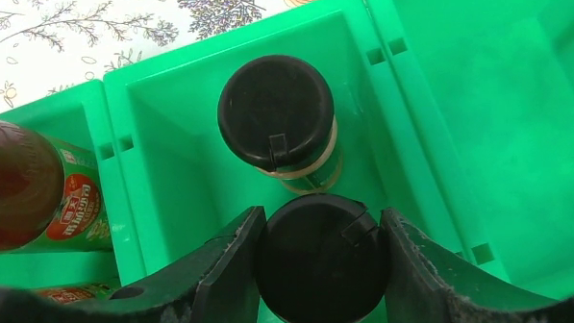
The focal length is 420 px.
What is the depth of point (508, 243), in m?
0.228
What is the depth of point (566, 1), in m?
0.217
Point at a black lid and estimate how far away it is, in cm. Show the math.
Location: (276, 103)
Edge pixels: (218, 113), (333, 113)
Size in the image = 333 - 218 = 115 px
Actual size: about 4.0 cm
Depth = focal length * actual size / size in the image = 420 * 4.0 / 115 = 14.6 cm
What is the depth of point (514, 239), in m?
0.228
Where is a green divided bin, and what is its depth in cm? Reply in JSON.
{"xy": [561, 78], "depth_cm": 24.1}
